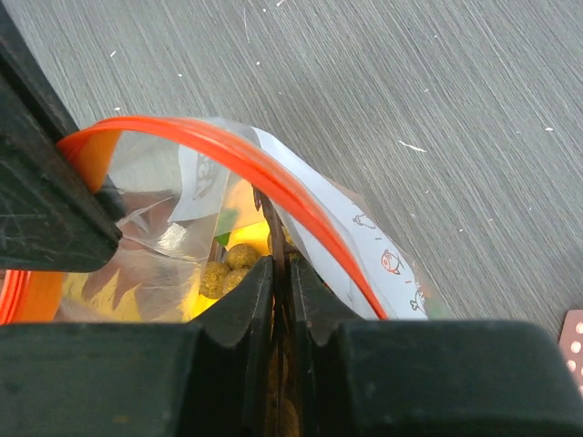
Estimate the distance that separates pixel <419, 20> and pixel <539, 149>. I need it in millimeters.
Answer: My estimate is 161 mm.
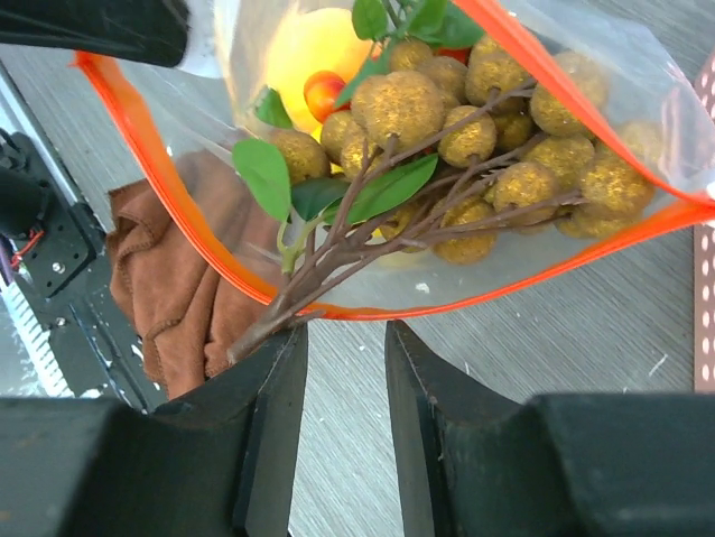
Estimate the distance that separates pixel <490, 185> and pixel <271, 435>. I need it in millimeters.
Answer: My estimate is 110 mm.
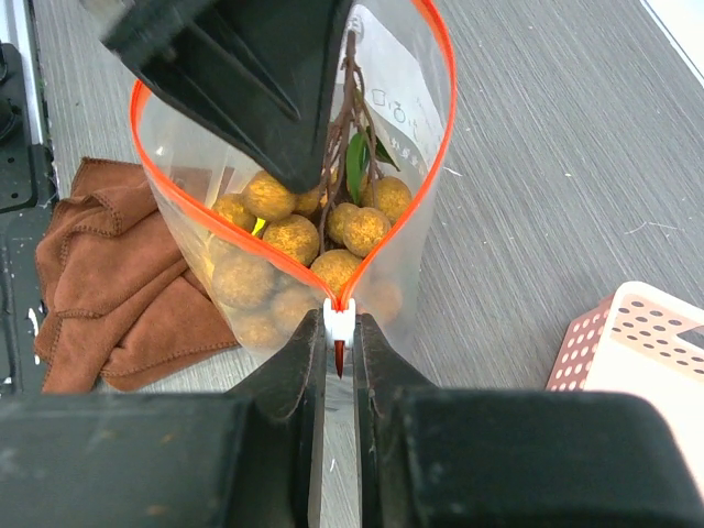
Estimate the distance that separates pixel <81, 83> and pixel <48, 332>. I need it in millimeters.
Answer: My estimate is 273 mm.
